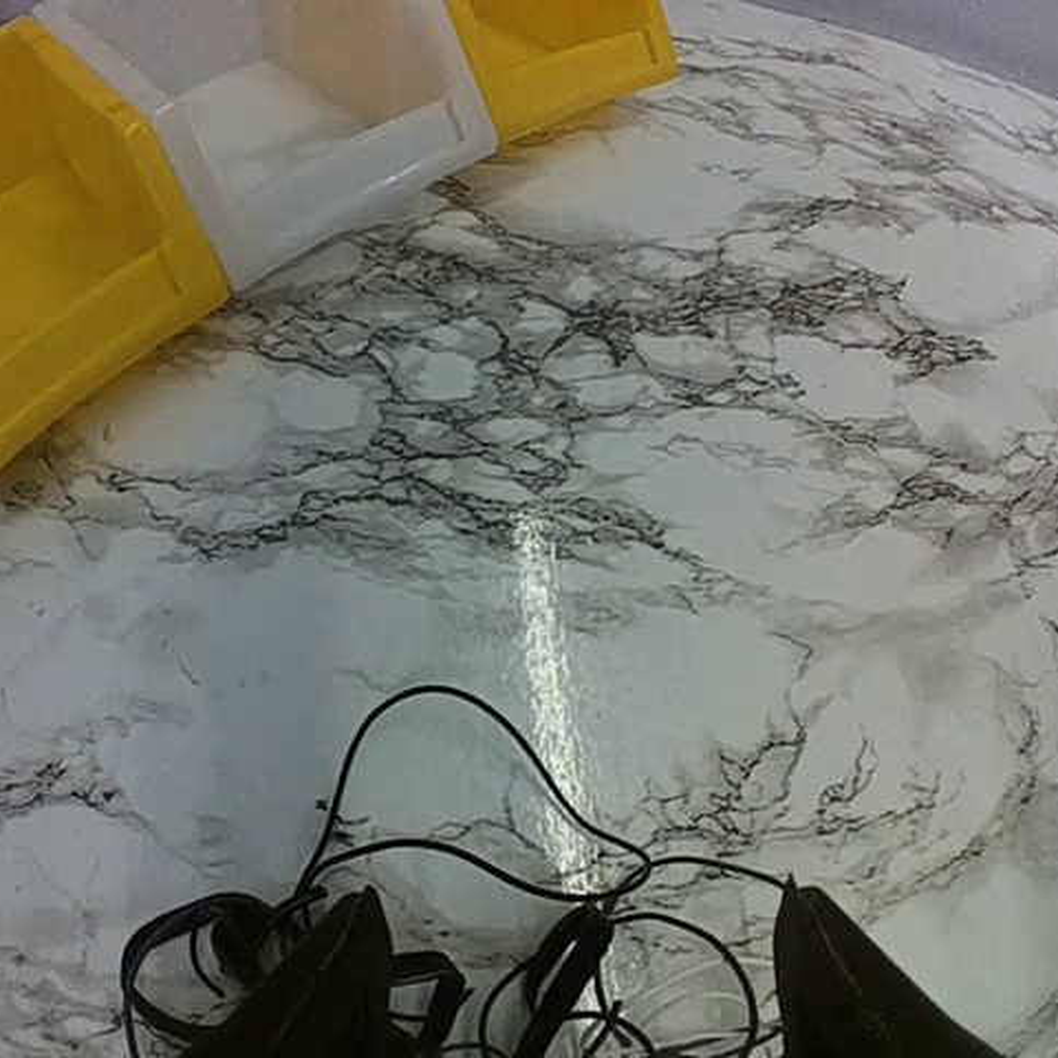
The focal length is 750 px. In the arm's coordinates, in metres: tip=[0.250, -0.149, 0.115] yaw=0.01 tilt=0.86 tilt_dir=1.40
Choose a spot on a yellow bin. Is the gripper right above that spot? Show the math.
Yellow bin: pixel (36, 252)
Going straight down, the gripper lands at: (509, 890)
Offset right in the image ≈ -0.211 m
Offset up in the image ≈ 0.224 m
Image right, in the arm's axes = (cos(yaw), sin(yaw)) = (cos(0.01), sin(0.01)) = (1.000, 0.010)
Image up, in the arm's axes = (-sin(yaw), cos(yaw)) = (-0.010, 1.000)
Move = offset right × image right + offset up × image up = -0.211 × (1.000, 0.010) + 0.224 × (-0.010, 1.000) = (-0.213, 0.222) m
Goal = tip + move = (0.250, -0.149) + (-0.213, 0.222) = (0.037, 0.073) m
Length of the move = √((-0.213)² + 0.222²) = 0.308 m
Lined up (within 0.02 m)? 0.308 ≥ 0.02, so no
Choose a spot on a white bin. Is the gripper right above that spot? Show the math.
White bin: pixel (305, 115)
Going straight down, the gripper lands at: (509, 890)
Offset right in the image ≈ -0.106 m
Offset up in the image ≈ 0.314 m
Image right, in the arm's axes = (cos(yaw), sin(yaw)) = (cos(0.01), sin(0.01)) = (1.000, 0.010)
Image up, in the arm's axes = (-sin(yaw), cos(yaw)) = (-0.010, 1.000)
Move = offset right × image right + offset up × image up = -0.106 × (1.000, 0.010) + 0.314 × (-0.010, 1.000) = (-0.109, 0.313) m
Goal = tip + move = (0.250, -0.149) + (-0.109, 0.313) = (0.141, 0.164) m
Length of the move = √((-0.109)² + 0.313²) = 0.331 m
Lined up (within 0.02 m)? 0.331 ≥ 0.02, so no
